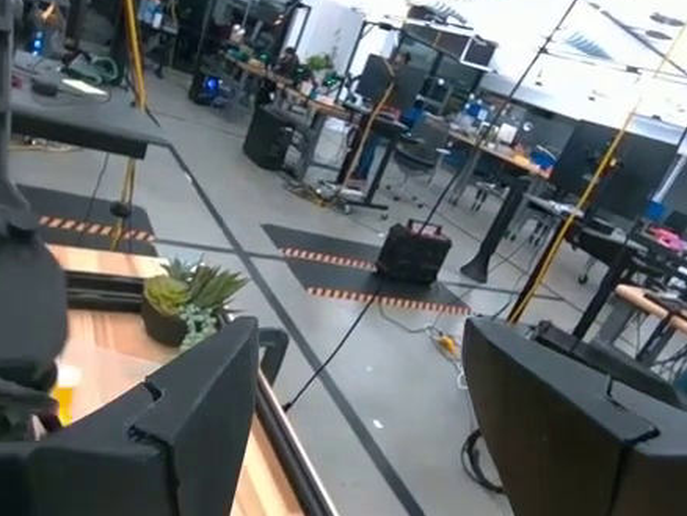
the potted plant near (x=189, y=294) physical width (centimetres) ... 10.8
